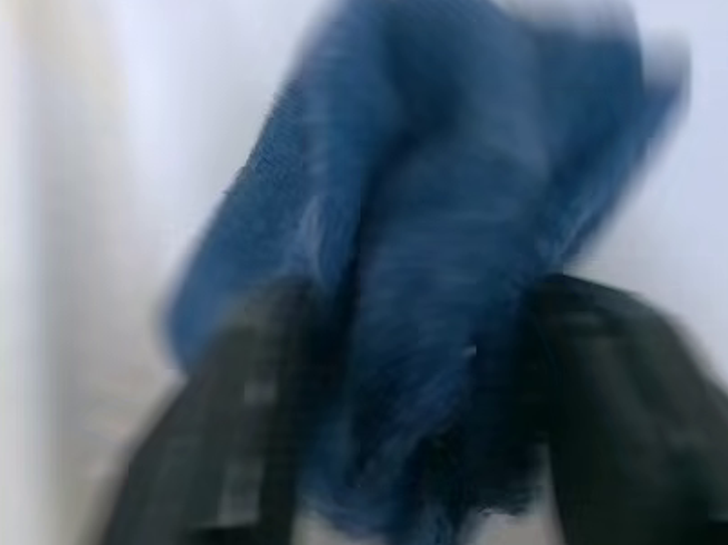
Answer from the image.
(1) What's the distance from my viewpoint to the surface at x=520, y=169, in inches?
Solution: About 3.4in.
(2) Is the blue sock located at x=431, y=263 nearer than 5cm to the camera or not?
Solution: No.
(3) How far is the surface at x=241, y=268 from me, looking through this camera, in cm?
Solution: About 12.2cm.
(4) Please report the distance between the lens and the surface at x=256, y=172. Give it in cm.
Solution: About 12.4cm.
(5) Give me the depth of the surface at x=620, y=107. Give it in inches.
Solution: About 3.9in.
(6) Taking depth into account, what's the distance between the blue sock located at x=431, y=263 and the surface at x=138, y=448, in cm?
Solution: About 3.7cm.
